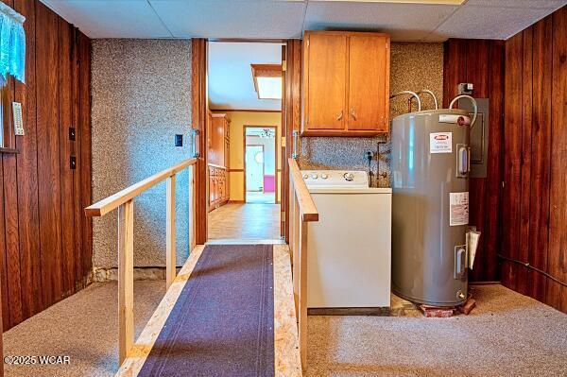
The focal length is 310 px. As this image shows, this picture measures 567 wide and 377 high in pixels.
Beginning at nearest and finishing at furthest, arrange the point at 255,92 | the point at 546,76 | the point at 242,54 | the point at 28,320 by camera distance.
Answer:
the point at 28,320, the point at 546,76, the point at 242,54, the point at 255,92

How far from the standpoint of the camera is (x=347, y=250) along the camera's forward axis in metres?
2.42

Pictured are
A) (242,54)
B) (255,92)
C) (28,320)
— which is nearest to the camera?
(28,320)

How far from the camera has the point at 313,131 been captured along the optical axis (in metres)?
2.75

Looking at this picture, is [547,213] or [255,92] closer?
[547,213]

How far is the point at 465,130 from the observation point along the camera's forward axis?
7.83 feet

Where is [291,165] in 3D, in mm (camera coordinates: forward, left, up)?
(2154, -56, 157)

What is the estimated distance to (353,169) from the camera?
3000 millimetres

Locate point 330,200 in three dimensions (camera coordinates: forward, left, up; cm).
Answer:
(241, -36, -10)

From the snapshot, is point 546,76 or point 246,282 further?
point 546,76

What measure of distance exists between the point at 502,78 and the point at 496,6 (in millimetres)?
868

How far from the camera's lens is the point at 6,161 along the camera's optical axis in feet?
6.72

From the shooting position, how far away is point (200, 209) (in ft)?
9.93

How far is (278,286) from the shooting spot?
2.14 meters

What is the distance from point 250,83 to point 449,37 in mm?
3289

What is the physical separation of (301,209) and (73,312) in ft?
6.82

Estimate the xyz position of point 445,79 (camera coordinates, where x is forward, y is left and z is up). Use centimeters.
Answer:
(300, -156, 105)

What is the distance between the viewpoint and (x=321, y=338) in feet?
6.79

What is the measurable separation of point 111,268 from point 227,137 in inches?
190

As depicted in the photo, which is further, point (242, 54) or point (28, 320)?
point (242, 54)

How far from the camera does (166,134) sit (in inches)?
119

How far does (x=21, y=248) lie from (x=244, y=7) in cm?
237

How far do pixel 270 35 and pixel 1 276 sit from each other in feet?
8.97
